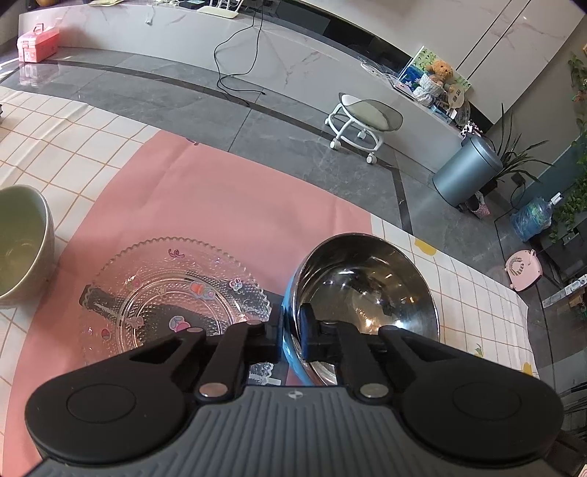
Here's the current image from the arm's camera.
- Tell me how much more distant the point at (519, 308) is than the point at (119, 282).
- Along the viewing axis, the point at (519, 308) lies beyond the point at (119, 282) by 24.2 cm.
- For the log: distance between the point at (128, 47) and the point at (519, 308)?
- The real-world distance between the point at (128, 47) and the point at (519, 308) is approximately 190.1 cm.
- Check the photo: how much farther is the point at (505, 208) than the point at (346, 93)?
- The range offset of the point at (505, 208) beyond the point at (346, 93) is 57.5 cm.
- Say the depth of the point at (451, 53).
- From where the picture was taken, the point at (451, 53) is about 104.4 cm away.
- how far away is the point at (219, 264) from the camera in this shot
- Measured from the camera, the point at (219, 264) is 22.6 cm away.
